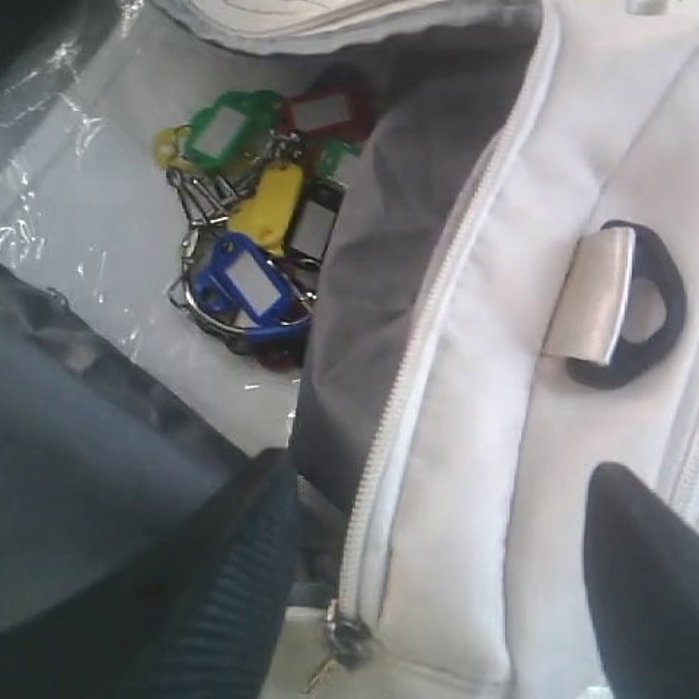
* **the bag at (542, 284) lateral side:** right
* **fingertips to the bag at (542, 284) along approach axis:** 9.6 cm
